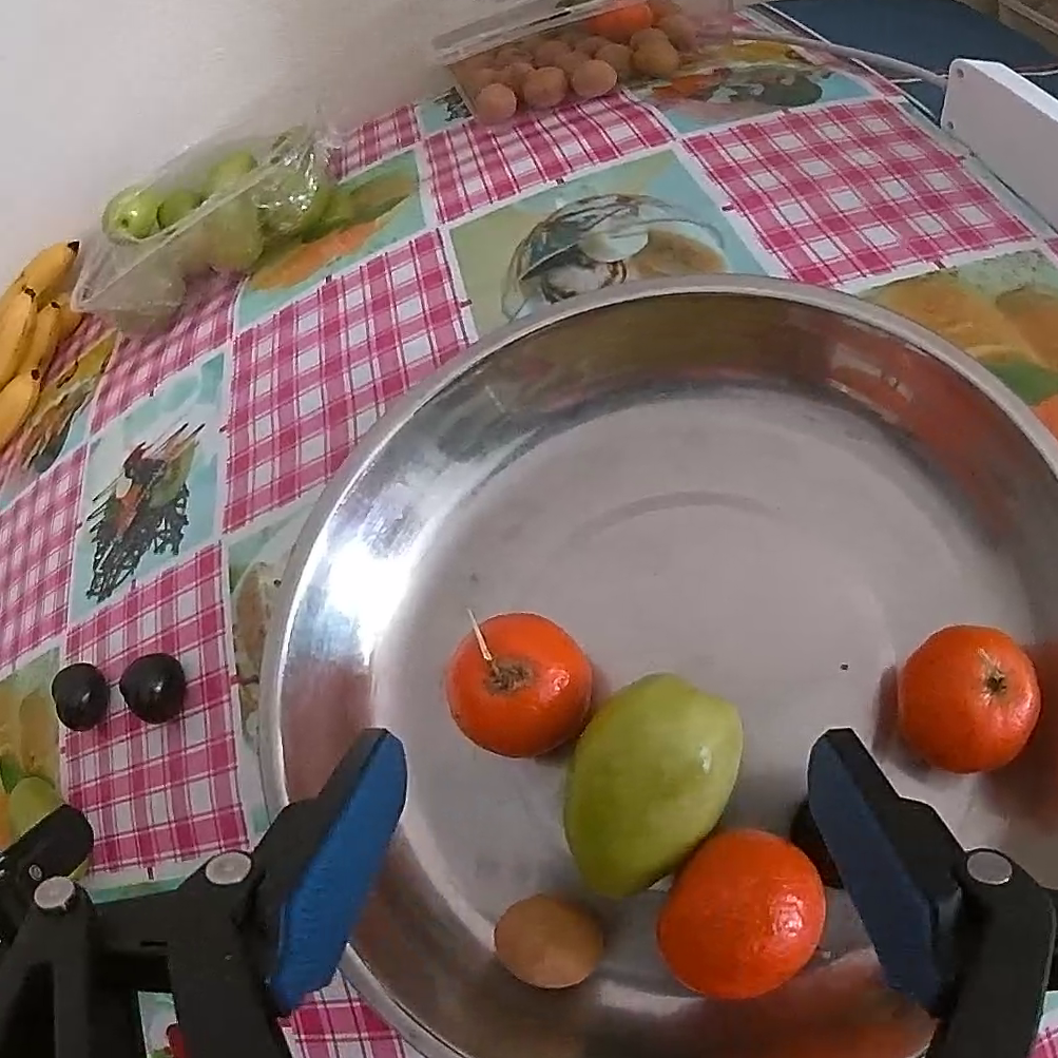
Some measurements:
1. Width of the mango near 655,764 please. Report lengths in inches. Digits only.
1.4
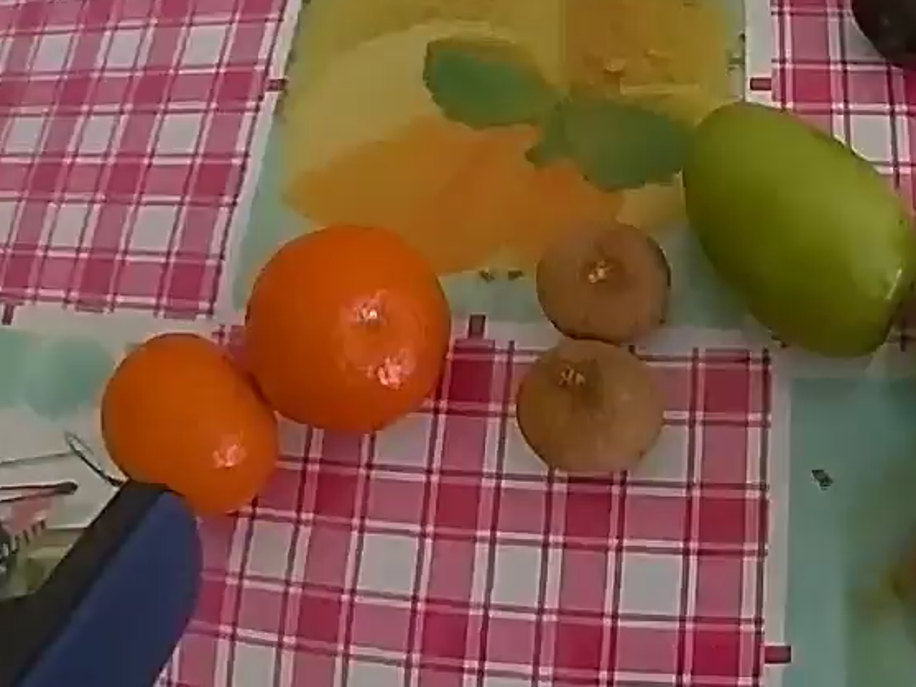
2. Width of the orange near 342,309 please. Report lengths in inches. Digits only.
1.5
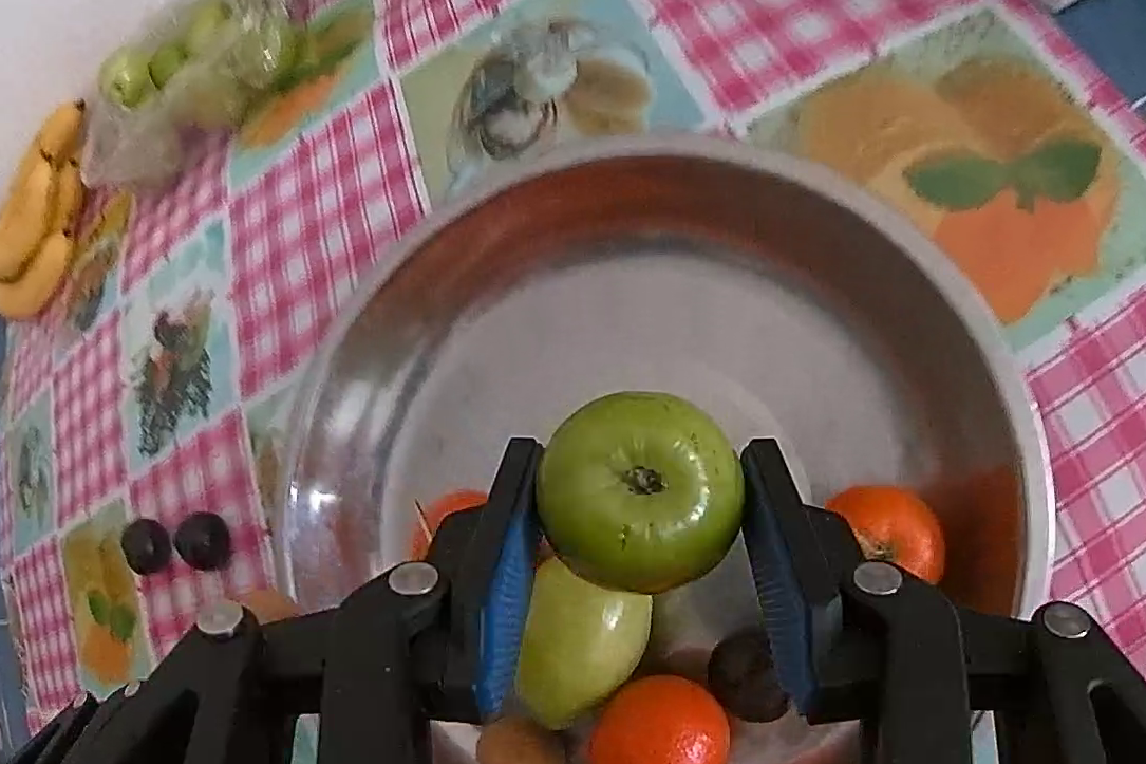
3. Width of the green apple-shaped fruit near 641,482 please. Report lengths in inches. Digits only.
1.3
